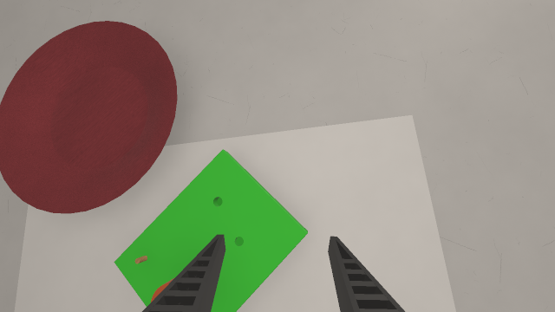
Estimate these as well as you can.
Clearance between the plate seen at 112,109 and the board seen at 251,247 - 0.03 metres
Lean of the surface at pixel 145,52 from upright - 65 deg
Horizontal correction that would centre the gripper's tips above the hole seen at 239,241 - 0.04 metres
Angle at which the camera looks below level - 77 deg
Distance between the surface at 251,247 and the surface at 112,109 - 0.21 metres
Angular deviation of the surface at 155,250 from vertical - 90 deg
